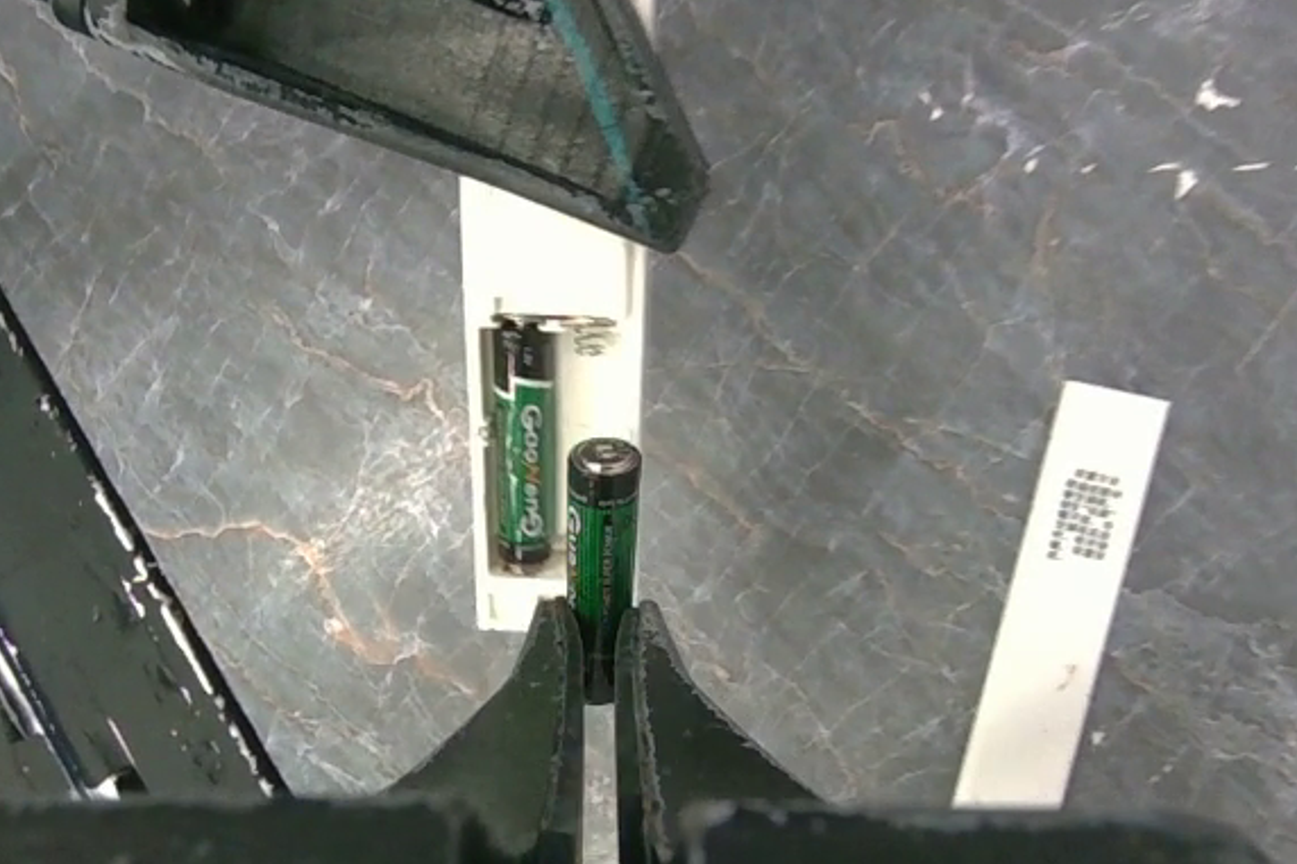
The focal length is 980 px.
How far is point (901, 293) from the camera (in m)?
0.29
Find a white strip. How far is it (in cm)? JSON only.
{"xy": [1066, 597], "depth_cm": 27.7}
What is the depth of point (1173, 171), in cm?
27.7
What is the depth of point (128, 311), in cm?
33.5
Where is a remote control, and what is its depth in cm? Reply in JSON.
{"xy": [549, 246], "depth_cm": 15.2}
